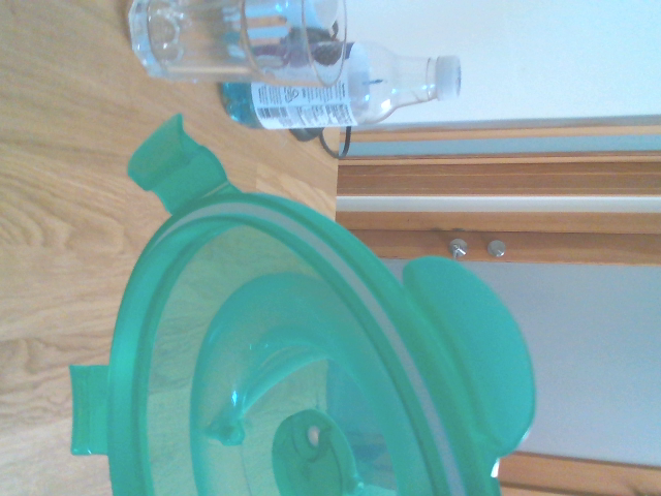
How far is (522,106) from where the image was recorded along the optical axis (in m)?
1.139

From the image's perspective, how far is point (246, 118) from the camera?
57.4cm

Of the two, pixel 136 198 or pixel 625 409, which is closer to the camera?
pixel 136 198

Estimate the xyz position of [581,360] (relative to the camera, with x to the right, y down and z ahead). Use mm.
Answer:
(1140, 536, 2882)

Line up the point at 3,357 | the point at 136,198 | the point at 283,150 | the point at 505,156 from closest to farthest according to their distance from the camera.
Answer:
the point at 3,357
the point at 136,198
the point at 283,150
the point at 505,156

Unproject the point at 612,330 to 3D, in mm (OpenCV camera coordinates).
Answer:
(1261, 393, 2837)

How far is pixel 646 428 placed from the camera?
272.7cm

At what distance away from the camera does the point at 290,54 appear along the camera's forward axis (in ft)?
1.422

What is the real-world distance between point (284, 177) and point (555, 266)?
2.531 metres

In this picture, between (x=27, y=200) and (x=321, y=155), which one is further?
(x=321, y=155)

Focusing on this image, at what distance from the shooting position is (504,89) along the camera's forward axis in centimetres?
106.8

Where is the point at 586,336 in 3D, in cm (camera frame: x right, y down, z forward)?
(116.1, 42.9, 288.7)

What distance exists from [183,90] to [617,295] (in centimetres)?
274.9

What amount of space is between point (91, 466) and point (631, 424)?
9.274ft

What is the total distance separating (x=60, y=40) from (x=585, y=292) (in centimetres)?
287.9

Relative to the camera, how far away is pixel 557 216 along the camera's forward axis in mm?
2927

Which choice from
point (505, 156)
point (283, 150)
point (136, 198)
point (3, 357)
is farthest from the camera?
point (505, 156)

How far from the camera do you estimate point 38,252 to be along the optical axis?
0.373 m

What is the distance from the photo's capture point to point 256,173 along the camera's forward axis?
64.5 cm

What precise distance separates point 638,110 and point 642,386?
6.578 feet

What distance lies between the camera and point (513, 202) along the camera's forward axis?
9.181 feet

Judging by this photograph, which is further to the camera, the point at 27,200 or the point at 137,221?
the point at 137,221

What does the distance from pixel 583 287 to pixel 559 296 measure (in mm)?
111
